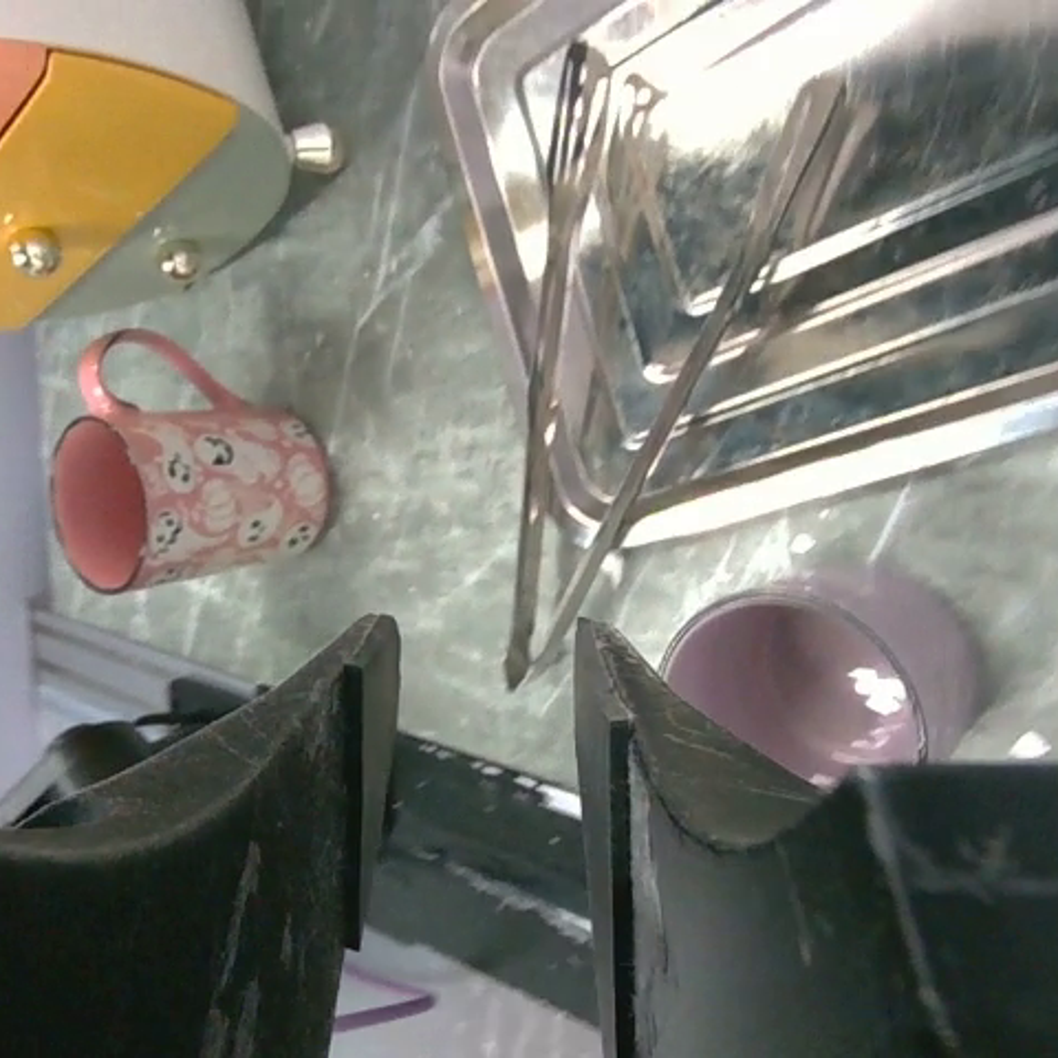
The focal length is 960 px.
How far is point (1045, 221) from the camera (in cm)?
31.2
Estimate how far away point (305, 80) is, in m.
0.51
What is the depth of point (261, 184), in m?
0.47
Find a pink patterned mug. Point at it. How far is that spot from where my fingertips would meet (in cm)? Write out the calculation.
Where the fingertips would meet: at (485, 645), depth ≈ 14.9 cm
Pink patterned mug: at (199, 494), depth ≈ 45.9 cm
Forward = object depth - fingertip depth = 45.9 - 14.9 = 31.0 cm
Right of the fingertips ≈ -14.9 cm
Down from the fingertips ≈ -3.3 cm
Distance = sqrt(forward^2 + right^2 + down^2) = sqrt(31.0^2 + (-14.9)^2 + (-3.3)^2) = 34.6 cm
